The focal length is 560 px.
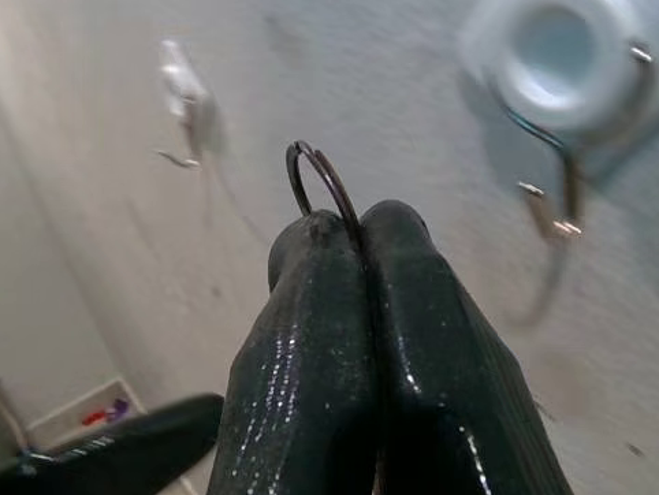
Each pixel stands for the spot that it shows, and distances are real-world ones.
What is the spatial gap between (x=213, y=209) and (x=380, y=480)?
294mm

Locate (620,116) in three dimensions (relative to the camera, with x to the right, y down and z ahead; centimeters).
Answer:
(5.6, -2.5, 10.6)

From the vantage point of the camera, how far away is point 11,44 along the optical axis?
670mm

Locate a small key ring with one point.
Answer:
[323, 171]

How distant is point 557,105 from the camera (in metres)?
0.11

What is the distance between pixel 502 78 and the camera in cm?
12.0

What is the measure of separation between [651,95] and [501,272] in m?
0.07

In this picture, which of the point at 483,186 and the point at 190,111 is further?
the point at 190,111

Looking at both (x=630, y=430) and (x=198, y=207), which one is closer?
(x=630, y=430)

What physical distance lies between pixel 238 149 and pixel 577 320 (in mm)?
183

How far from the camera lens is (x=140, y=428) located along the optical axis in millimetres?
182

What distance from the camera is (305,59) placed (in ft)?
0.63

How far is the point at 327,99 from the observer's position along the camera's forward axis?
7.64 inches

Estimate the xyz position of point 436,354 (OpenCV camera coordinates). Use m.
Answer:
(0.012, 0.012, 0.062)

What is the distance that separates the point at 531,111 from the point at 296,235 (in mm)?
62

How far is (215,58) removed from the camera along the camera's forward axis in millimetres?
251

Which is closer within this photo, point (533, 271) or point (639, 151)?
point (639, 151)

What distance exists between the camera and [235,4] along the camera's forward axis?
215 millimetres
